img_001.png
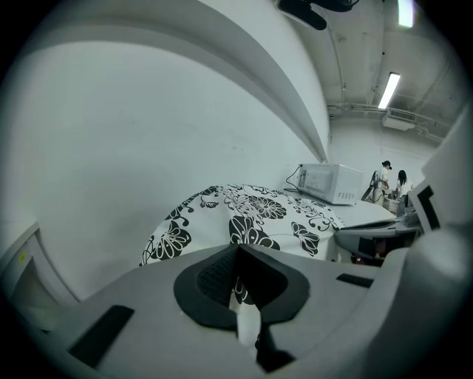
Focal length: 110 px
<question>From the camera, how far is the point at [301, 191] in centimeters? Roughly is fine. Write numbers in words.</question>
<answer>ninety-three centimetres</answer>
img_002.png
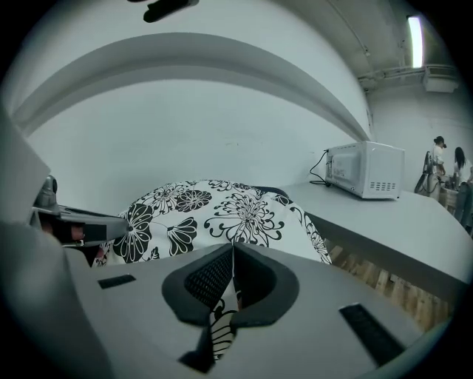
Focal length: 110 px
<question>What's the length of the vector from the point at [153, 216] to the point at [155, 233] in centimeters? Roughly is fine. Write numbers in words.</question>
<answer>three centimetres</answer>
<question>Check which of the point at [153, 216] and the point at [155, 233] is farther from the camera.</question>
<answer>the point at [153, 216]</answer>
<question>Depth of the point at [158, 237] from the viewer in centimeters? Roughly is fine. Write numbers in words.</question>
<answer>eleven centimetres</answer>
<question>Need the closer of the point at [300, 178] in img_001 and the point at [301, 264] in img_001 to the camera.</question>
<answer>the point at [301, 264] in img_001</answer>
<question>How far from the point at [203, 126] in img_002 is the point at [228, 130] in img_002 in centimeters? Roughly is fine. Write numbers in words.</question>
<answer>twelve centimetres</answer>
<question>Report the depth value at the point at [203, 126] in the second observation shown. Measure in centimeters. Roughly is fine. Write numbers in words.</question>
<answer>forty-three centimetres</answer>
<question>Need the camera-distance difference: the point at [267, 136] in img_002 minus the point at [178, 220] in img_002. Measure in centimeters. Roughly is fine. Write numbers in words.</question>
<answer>forty-three centimetres</answer>
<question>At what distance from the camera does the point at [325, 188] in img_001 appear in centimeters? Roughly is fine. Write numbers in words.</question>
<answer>sixty-four centimetres</answer>
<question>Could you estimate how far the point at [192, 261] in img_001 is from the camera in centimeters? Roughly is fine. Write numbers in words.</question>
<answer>six centimetres</answer>
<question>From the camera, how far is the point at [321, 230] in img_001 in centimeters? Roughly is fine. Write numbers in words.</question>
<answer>fourteen centimetres</answer>
